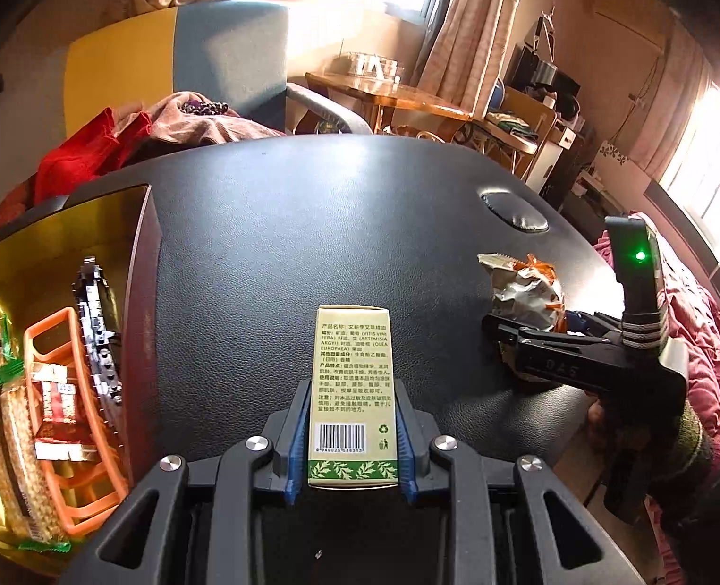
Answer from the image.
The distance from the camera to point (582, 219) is 186 cm.
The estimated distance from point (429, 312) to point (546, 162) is 218 cm.
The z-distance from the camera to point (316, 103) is 66 cm.
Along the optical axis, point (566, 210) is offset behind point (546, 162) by 31 cm.
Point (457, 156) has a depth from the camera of 55 cm.
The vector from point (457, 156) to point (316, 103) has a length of 41 cm.
